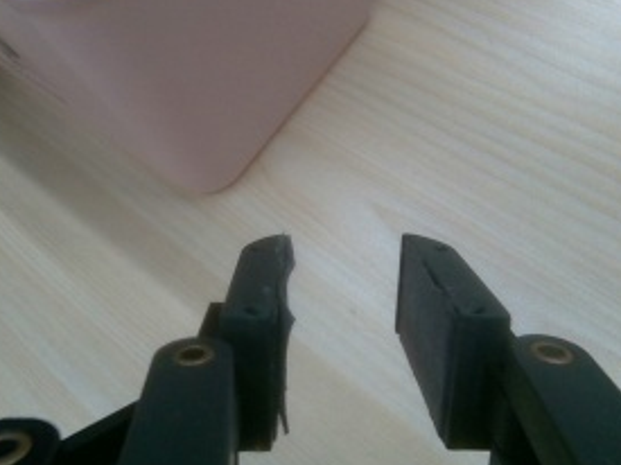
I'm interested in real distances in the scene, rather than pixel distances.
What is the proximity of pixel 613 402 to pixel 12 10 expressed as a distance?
159 millimetres

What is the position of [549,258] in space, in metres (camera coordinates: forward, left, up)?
(0.206, -0.100, -0.011)

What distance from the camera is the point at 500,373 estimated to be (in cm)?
7.2

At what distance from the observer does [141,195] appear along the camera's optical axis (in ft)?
0.804

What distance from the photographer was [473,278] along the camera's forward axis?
83mm

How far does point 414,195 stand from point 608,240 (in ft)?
0.268

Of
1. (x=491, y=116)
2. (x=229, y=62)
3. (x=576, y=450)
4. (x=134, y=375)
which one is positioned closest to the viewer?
(x=576, y=450)

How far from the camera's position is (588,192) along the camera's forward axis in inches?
8.45

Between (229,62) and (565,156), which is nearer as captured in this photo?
(229,62)

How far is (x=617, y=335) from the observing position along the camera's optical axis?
0.631 ft

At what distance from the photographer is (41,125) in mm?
271

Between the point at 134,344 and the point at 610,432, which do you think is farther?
the point at 134,344

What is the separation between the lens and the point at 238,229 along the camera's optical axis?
0.758ft

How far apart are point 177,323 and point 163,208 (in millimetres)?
58

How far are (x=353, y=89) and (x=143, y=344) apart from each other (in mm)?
159

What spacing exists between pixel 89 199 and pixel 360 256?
14.1 cm

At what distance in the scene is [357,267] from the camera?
0.216m

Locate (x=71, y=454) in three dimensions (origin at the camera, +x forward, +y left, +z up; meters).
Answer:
(0.060, 0.030, -0.028)

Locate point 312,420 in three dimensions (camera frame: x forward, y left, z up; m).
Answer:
(0.196, -0.001, -0.076)

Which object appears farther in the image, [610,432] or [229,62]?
[229,62]

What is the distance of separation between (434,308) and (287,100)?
0.175 metres

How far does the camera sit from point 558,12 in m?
0.251

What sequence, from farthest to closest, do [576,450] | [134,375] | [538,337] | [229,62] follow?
[134,375]
[229,62]
[538,337]
[576,450]
